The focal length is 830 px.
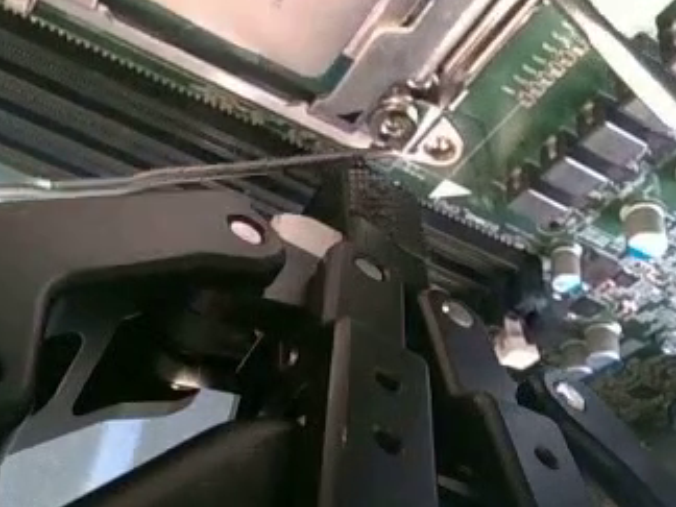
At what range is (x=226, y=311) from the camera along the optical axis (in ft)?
0.356

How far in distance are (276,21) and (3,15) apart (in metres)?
0.052

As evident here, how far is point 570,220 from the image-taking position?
171mm

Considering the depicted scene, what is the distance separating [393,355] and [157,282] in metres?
0.029

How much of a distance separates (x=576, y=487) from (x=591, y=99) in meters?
0.079

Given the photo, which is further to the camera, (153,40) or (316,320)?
(153,40)

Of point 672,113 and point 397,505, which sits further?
point 672,113

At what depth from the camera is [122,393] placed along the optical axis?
10.3 centimetres

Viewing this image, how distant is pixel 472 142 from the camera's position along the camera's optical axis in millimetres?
157

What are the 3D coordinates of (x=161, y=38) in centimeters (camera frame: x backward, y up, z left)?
(-14.2, 3.7, 3.0)

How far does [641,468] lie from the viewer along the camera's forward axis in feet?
0.357

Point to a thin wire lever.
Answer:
[167,174]

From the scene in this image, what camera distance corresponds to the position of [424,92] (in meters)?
0.144

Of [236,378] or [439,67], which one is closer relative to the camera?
[236,378]

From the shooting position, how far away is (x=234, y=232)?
0.371 ft

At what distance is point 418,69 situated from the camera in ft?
0.455

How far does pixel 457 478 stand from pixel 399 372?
14 mm

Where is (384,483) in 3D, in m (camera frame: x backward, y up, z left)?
(-0.077, -0.021, -0.004)
